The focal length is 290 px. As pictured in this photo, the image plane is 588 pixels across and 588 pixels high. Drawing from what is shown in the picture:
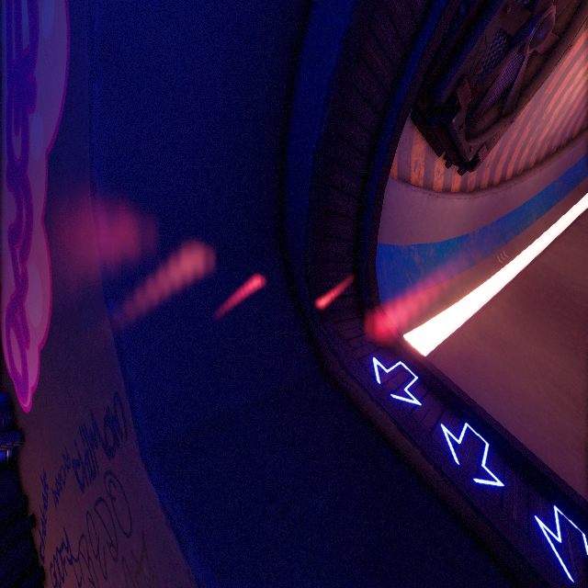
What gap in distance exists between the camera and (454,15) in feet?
18.6

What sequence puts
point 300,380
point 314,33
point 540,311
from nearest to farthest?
1. point 300,380
2. point 314,33
3. point 540,311

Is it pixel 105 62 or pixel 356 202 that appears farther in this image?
pixel 356 202

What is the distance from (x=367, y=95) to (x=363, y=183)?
1468 mm

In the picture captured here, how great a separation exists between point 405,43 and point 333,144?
2692 mm

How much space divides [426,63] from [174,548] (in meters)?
7.59

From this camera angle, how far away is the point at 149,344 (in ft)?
8.48

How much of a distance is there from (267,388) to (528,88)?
12.0m

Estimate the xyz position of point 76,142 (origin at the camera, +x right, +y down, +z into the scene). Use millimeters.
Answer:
(-2015, -1402, 2727)

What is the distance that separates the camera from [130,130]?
277 centimetres

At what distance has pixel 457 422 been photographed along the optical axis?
4.85m

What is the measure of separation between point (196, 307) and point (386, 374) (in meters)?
3.39

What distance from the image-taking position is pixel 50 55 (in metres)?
3.08

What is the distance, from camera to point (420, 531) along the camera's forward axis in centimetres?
288

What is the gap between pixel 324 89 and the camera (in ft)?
13.1

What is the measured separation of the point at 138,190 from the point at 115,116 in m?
0.64

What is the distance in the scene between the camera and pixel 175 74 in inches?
120

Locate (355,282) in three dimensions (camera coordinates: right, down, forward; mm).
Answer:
(1260, -237, 6062)

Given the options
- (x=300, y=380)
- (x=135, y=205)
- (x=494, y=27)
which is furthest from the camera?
(x=494, y=27)

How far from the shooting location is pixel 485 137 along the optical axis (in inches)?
359

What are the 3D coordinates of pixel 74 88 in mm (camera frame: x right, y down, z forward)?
(-2007, -1881, 2693)

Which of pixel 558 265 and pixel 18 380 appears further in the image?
pixel 558 265

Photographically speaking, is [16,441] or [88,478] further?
[16,441]
